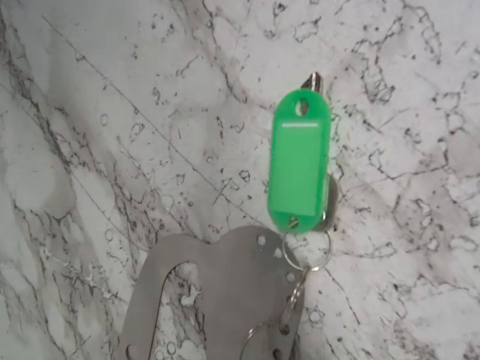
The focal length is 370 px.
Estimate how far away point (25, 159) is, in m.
0.214
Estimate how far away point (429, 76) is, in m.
0.117
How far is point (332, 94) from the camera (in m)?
0.131
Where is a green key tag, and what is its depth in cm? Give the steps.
Pixel: (300, 176)
Edge pixels: (271, 152), (328, 154)
Size in pixels = sqrt((328 - 271)**2 + (154 - 152)**2) = 57 px
Actual size ~ 2.1 cm
Distance from the camera = focal length * actual size / size in pixels = 370 * 2.1 / 57 = 13.6 cm
